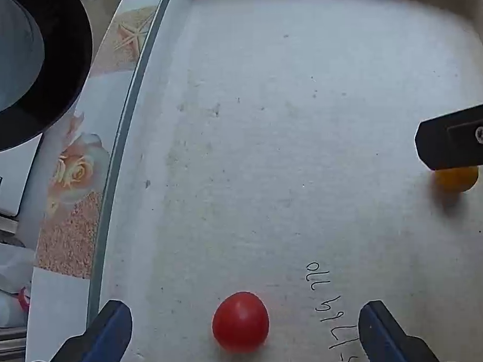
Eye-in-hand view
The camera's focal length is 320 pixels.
Is the red tomato seen at (240, 320) more than 5 cm in width? (Y/N)
N
Give me the range from the camera to the red tomato seen at (240, 320).
11.9 cm
At what distance from the camera does the shallow white tray seen at (293, 68) appear?
16.1 cm
